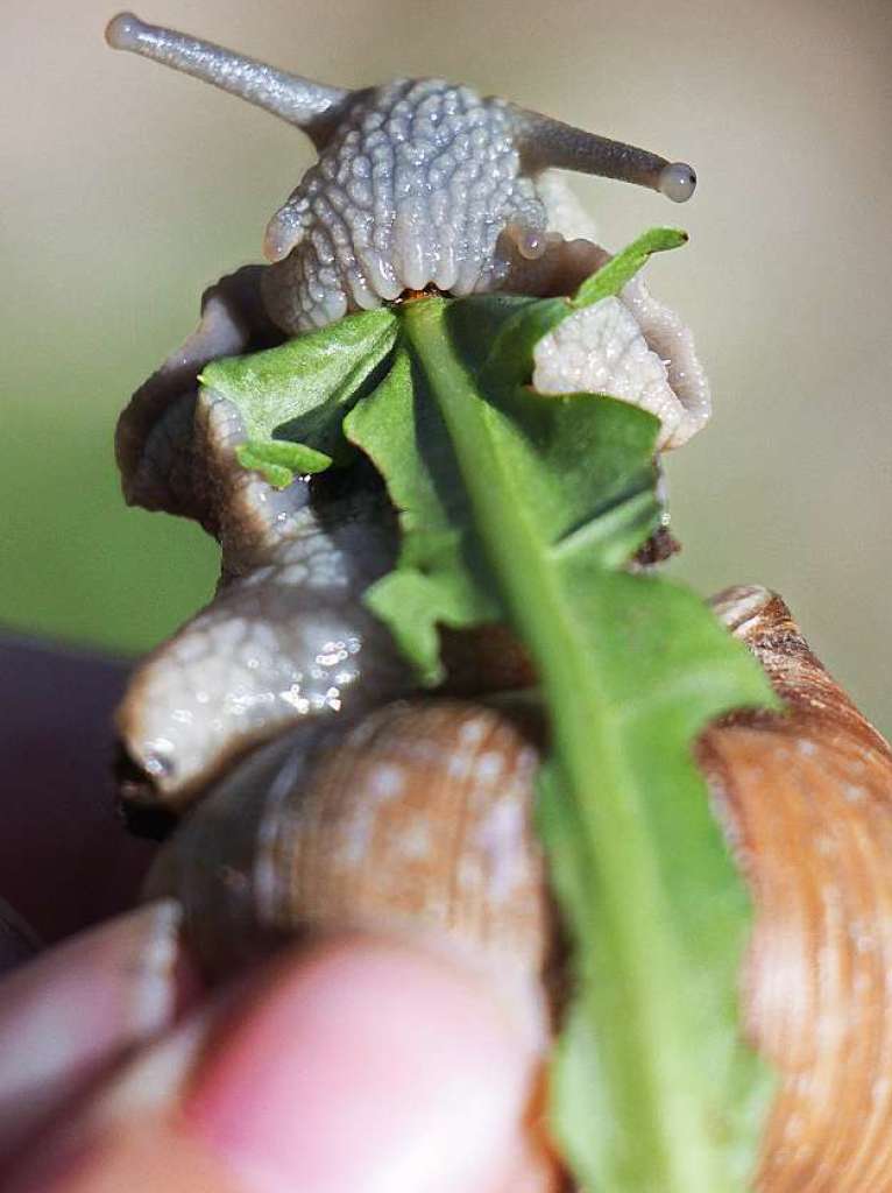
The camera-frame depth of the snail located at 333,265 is 4.4 in.
